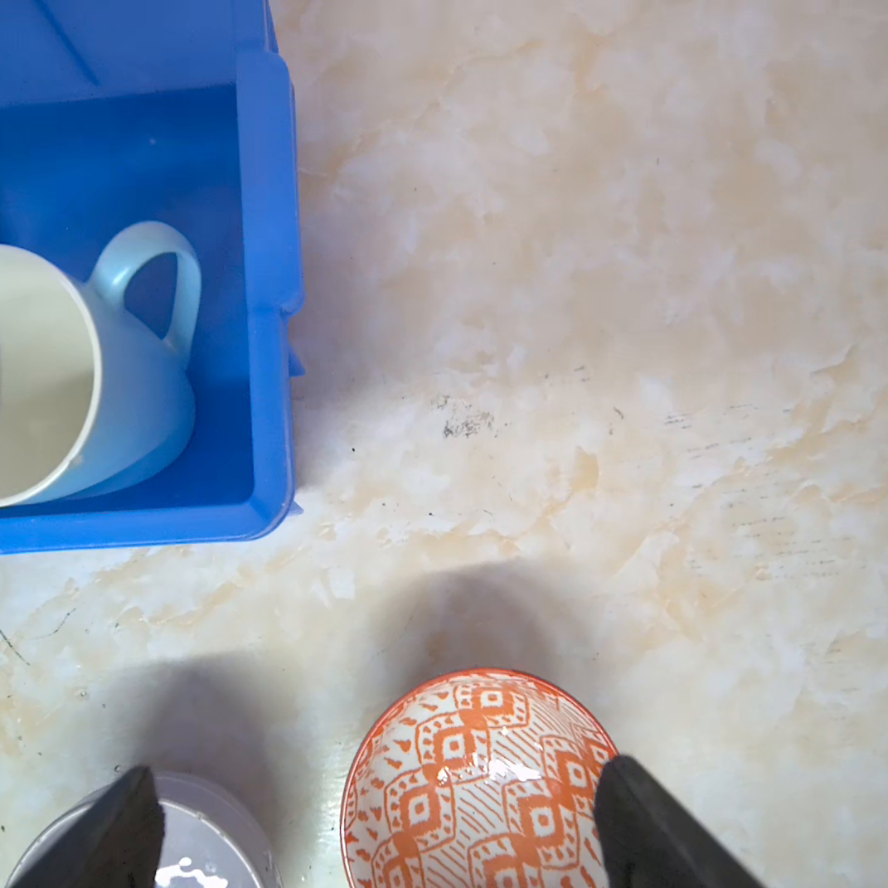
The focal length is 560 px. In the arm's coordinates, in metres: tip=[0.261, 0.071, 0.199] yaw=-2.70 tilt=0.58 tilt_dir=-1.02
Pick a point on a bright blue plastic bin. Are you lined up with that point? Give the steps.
Bright blue plastic bin: pixel (99, 115)
Spot straight below the gripper: (400, 625)
Gap right in the picture ≈ -0.164 m
Gap up in the picture ≈ 0.259 m
Picture right, in the arm's axes = (cos(yaw), sin(yaw)) = (cos(-2.70), sin(-2.70)) = (-0.904, -0.427)
Picture up, in the arm's axes = (-sin(yaw), cos(yaw)) = (0.427, -0.904)
Move = gap right × picture right + gap up × picture up = -0.164 × (-0.904, -0.427) + 0.259 × (0.427, -0.904) = (0.259, -0.164) m
Target = tip + move = (0.261, 0.071) + (0.259, -0.164) = (0.520, -0.093) m
Length of the move = √(0.259² + (-0.164)²) = 0.307 m
Lined up (within 0.02 m)? 0.307 ≥ 0.02, so no
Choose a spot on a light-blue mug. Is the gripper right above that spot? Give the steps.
Light-blue mug: pixel (89, 419)
Spot straight below the gripper: (400, 625)
Gap right in the picture ≈ -0.099 m
Gap up in the picture ≈ 0.077 m
Picture right, in the arm's axes = (cos(yaw), sin(yaw)) = (cos(-2.70), sin(-2.70)) = (-0.904, -0.427)
Picture up, in the arm's axes = (-sin(yaw), cos(yaw)) = (0.427, -0.904)
Move = gap right × picture right + gap up × picture up = -0.099 × (-0.904, -0.427) + 0.077 × (0.427, -0.904) = (0.122, -0.027) m
Target = tip + move = (0.261, 0.071) + (0.122, -0.027) = (0.383, 0.044) m
Length of the move = √(0.122² + (-0.027)²) = 0.125 m
Lined up (within 0.02 m)? 0.125 ≥ 0.02, so no
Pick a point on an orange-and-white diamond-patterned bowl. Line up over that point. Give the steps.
Orange-and-white diamond-patterned bowl: pixel (476, 872)
Spot straight below the gripper: (400, 625)
Gap right in the picture ≈ 0.035 m
Gap up in the picture ≈ -0.102 m
Picture right, in the arm's axes = (cos(yaw), sin(yaw)) = (cos(-2.70), sin(-2.70)) = (-0.904, -0.427)
Picture up, in the arm's axes = (-sin(yaw), cos(yaw)) = (0.427, -0.904)
Move = gap right × picture right + gap up × picture up = 0.035 × (-0.904, -0.427) + (-0.102) × (0.427, -0.904) = (-0.075, 0.077) m
Target = tip + move = (0.261, 0.071) + (-0.075, 0.077) = (0.186, 0.148) m
Length of the move = √((-0.075)² + 0.077²) = 0.107 m
Lined up to begin with (within 0.02 m)? 0.107 ≥ 0.02, so no
